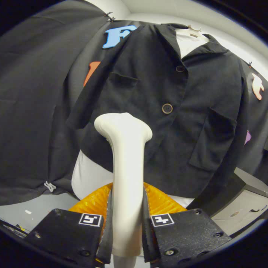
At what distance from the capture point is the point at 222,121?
0.218 metres

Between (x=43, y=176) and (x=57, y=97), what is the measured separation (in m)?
0.838

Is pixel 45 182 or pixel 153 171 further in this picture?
pixel 45 182

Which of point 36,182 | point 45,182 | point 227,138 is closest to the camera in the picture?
point 227,138

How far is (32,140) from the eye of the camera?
61.1cm

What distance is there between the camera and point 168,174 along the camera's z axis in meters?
0.241

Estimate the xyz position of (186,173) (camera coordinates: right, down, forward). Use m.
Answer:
(0.118, 0.099, 0.235)

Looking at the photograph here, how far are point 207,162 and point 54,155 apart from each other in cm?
102.3

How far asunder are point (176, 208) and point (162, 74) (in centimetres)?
28.3

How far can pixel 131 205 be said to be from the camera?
0.092 m

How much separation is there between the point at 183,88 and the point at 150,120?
0.371ft

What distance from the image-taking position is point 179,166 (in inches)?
9.35

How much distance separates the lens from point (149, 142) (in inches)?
9.39

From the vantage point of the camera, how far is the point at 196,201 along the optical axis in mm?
298

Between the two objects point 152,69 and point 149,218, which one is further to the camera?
point 152,69

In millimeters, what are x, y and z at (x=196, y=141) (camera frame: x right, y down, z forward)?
(134, 17, 232)

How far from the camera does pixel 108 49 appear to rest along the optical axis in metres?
0.631

